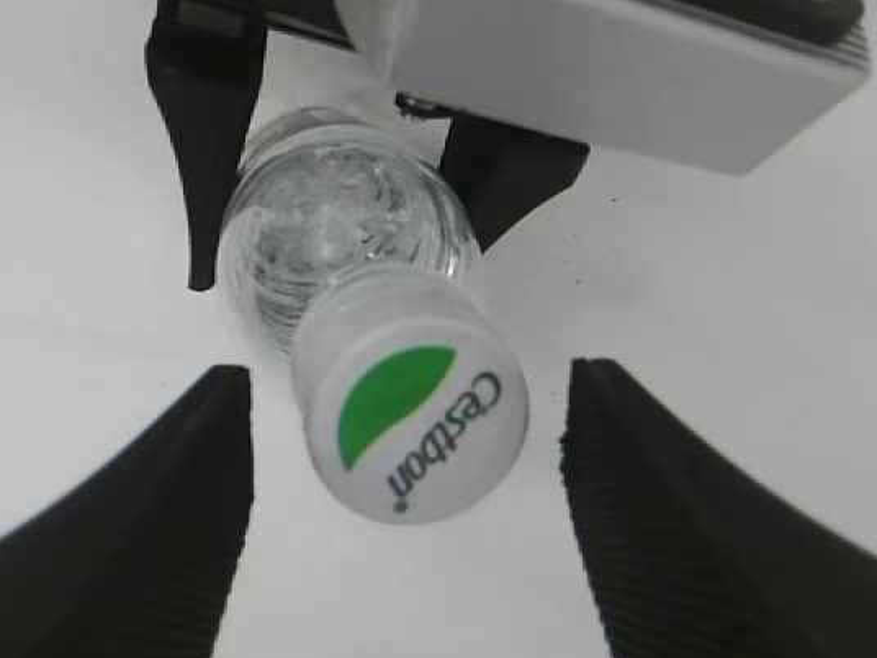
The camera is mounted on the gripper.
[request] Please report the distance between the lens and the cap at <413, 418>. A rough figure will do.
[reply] Approximately 0.12 m.
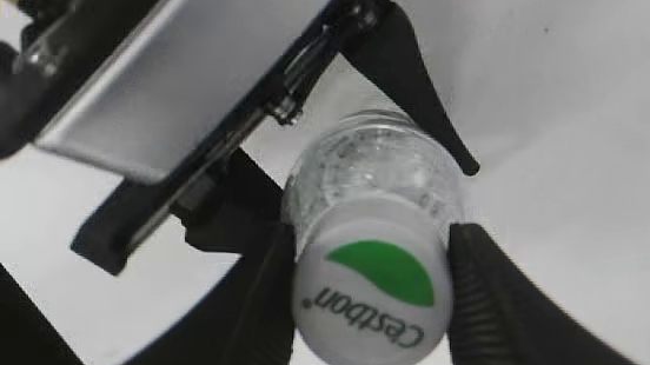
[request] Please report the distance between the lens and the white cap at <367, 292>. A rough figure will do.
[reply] Approximately 0.11 m.
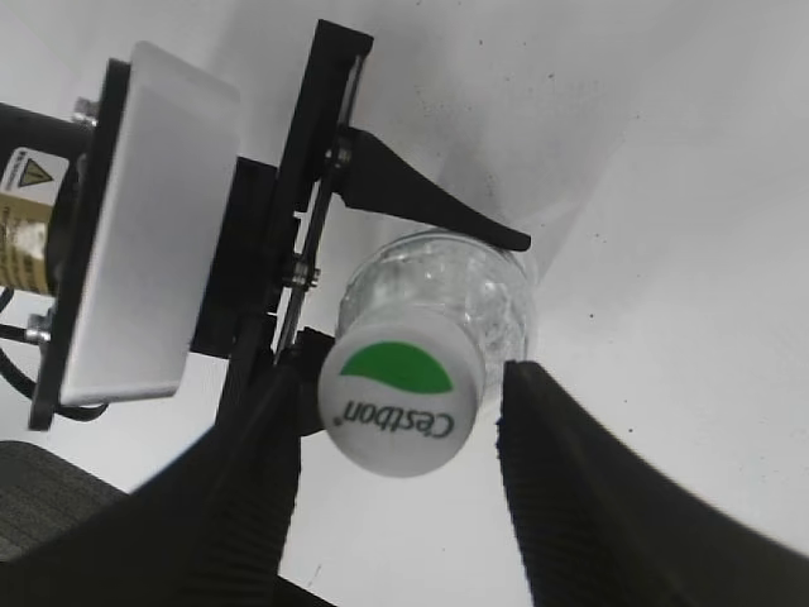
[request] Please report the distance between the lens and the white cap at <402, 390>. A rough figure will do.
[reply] Approximately 0.13 m.
